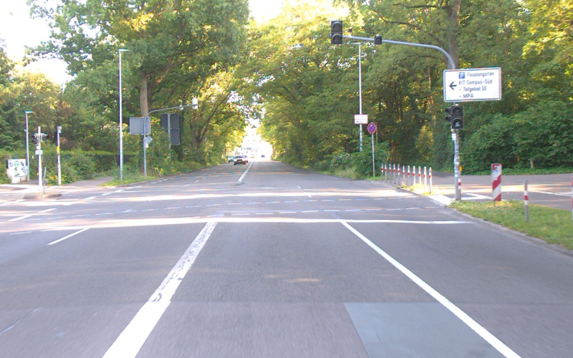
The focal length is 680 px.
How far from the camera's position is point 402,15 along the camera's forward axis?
56151 mm

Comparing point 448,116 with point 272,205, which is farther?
point 448,116

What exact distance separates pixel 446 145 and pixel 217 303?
41.6m

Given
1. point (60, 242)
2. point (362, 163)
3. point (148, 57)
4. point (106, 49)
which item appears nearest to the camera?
point (60, 242)

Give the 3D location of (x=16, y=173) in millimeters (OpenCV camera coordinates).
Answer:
(-17459, -349, 43351)

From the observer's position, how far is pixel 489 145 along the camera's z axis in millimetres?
40035

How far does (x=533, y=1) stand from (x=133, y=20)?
41.6 m

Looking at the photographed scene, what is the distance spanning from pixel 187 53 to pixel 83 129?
2529cm

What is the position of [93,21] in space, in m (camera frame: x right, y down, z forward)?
(-13.68, -10.64, 47.54)

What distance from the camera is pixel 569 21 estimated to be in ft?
79.1

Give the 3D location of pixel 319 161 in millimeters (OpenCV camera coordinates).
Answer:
(3145, -1596, 65565)

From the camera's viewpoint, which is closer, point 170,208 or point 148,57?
point 170,208

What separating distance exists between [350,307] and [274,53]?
67.4 metres

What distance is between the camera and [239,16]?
50056 mm

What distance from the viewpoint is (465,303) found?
7248 mm

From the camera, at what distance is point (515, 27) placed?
43.4 m

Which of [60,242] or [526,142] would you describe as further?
[526,142]

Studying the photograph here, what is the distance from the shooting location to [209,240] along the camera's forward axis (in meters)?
12.3

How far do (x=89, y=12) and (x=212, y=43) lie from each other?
14200 mm

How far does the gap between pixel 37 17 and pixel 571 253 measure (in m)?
50.0

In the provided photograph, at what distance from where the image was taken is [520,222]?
14.4 m

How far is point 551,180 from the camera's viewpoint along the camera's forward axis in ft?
101

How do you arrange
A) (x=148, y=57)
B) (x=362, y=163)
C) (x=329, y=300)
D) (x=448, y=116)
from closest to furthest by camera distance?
1. (x=329, y=300)
2. (x=362, y=163)
3. (x=448, y=116)
4. (x=148, y=57)
